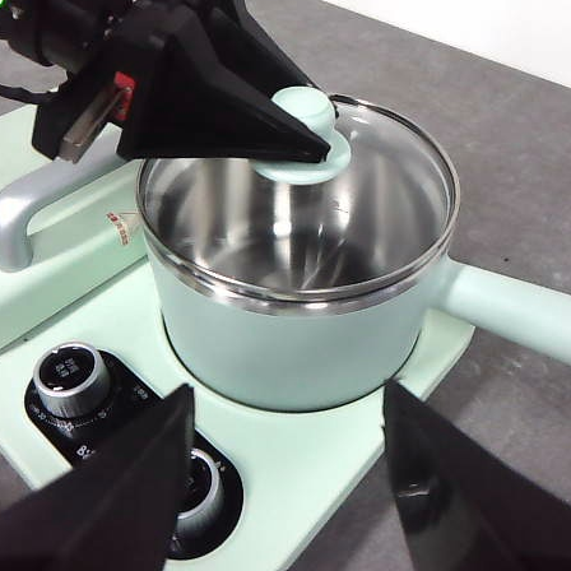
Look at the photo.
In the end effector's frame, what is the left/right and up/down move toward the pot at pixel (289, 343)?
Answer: Shift 1 mm right and 51 mm down.
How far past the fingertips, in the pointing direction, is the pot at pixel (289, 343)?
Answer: It's 116 mm.
